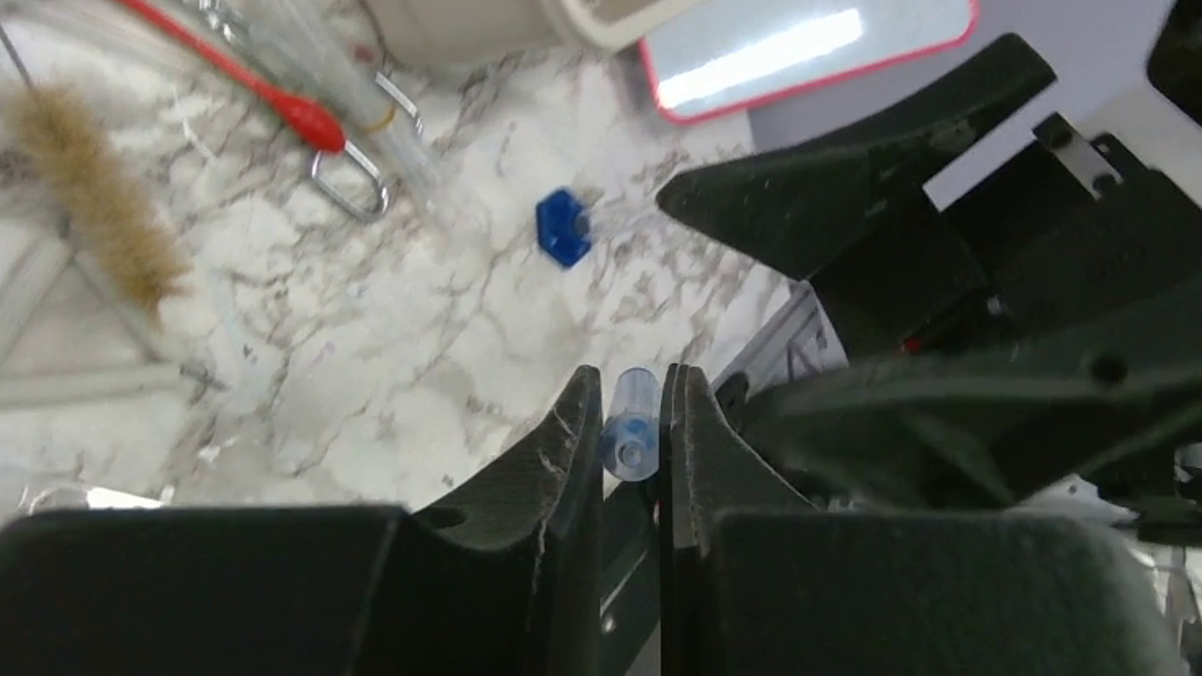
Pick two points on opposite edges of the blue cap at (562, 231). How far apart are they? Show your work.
Physical size ≈ 5.5 cm
Edges: (555, 189), (569, 267)
Size in the image = √((569 - 555)² + (267 - 189)²) = 79 px
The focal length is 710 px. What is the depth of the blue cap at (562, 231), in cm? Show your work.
Distance from the camera = focal length × physical size / size in the image = 710 × 5.5 / 79 = 49.4 cm
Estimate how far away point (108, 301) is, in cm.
27.4
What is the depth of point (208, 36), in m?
0.312
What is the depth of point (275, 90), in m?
0.328
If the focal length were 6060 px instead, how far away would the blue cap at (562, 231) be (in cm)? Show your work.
Distance from the camera = focal length × physical size / size in the image = 6060 × 5.5 / 79 = 421.9 cm
